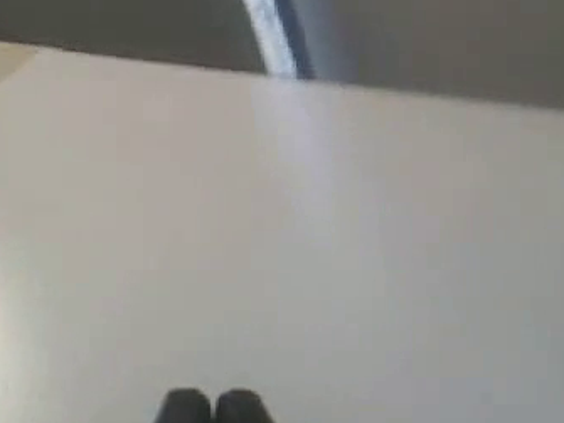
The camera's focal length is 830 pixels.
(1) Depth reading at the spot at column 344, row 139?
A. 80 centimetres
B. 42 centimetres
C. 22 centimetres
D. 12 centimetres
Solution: A
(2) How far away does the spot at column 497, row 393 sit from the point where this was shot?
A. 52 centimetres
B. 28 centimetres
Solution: A
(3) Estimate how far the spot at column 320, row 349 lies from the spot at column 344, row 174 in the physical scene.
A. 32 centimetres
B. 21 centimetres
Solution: B
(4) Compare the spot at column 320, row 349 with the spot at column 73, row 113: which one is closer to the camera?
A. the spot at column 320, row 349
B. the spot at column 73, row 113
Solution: A
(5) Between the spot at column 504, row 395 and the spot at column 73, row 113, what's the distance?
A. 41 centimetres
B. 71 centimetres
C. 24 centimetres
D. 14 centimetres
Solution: B
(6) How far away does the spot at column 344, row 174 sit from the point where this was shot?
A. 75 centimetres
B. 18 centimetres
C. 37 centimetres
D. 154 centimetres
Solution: A
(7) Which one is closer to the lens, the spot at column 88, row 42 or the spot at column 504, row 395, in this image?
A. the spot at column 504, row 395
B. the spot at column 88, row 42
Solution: A
